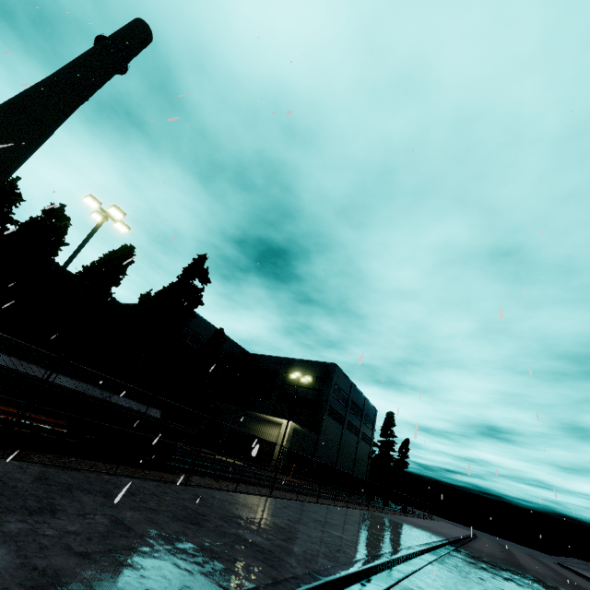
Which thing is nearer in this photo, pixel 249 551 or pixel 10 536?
pixel 10 536

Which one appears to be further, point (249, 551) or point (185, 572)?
point (249, 551)

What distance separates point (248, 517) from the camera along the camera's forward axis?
24.8ft

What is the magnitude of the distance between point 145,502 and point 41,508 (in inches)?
88.0

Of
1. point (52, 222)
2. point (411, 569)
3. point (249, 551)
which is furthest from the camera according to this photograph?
point (52, 222)

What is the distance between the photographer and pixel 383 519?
20.0 m

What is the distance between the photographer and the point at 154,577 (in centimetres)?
328

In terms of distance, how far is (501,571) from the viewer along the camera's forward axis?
16219 mm

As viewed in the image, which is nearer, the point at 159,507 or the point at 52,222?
the point at 159,507

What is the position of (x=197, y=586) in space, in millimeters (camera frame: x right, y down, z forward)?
(-1120, 3359, 3396)

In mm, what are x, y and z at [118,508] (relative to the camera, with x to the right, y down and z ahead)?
(-3037, 3671, 5074)

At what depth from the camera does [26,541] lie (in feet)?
10.3

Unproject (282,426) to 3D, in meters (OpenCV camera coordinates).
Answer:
(-1.36, 14.38, 32.28)

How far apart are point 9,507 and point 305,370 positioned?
41882 mm

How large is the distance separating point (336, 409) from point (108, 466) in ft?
127

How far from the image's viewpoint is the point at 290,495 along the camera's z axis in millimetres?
15586

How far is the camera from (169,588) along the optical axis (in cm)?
316

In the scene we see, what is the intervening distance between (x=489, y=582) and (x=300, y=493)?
30.6ft

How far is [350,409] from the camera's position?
4834 centimetres

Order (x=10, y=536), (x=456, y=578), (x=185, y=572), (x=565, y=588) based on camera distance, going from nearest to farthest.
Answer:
1. (x=10, y=536)
2. (x=185, y=572)
3. (x=456, y=578)
4. (x=565, y=588)

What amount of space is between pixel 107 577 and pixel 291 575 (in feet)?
9.70

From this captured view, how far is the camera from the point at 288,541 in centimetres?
657

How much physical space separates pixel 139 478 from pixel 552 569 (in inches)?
1823
